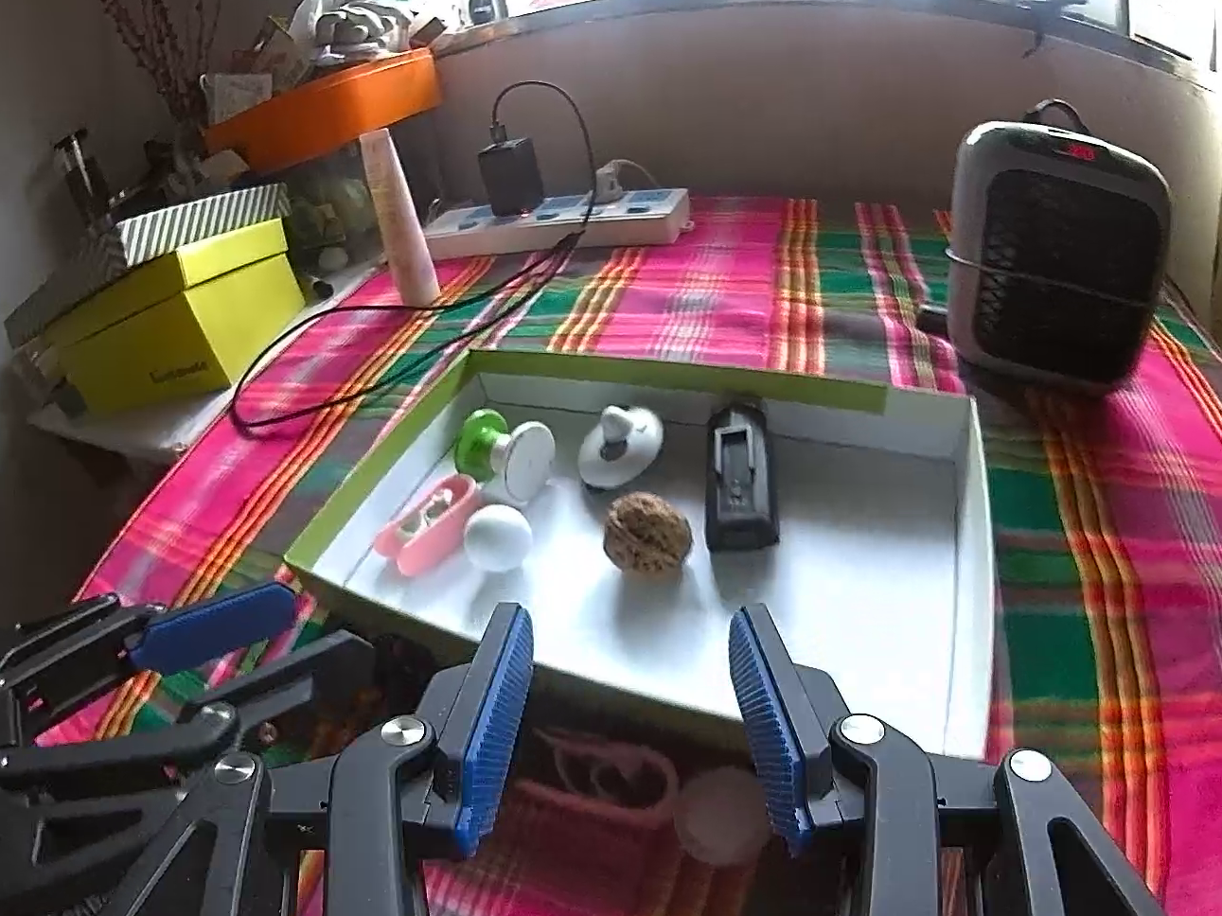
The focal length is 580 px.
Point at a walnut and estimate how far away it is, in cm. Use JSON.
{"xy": [647, 537], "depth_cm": 19.5}
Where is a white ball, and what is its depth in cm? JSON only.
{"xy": [500, 537], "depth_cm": 21.0}
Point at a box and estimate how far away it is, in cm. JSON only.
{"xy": [878, 583], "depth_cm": 19.1}
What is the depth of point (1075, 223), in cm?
18.7
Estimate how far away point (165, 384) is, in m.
0.41
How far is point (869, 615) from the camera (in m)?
0.18
